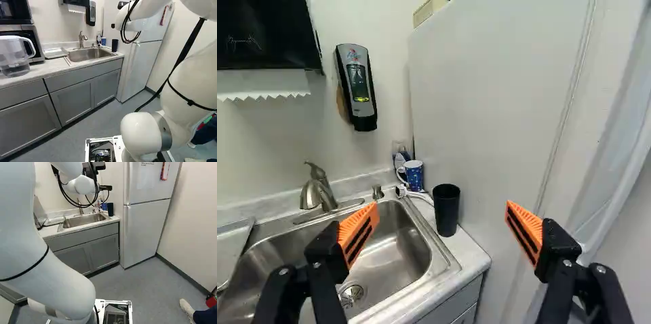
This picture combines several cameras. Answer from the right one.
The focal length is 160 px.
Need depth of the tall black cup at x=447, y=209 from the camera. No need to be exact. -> about 49 cm
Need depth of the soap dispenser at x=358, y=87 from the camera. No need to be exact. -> about 58 cm
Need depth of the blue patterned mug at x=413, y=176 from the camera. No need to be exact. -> about 74 cm
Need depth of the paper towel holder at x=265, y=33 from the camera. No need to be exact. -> about 34 cm
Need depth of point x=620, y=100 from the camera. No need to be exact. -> about 20 cm
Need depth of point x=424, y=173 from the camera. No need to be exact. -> about 78 cm
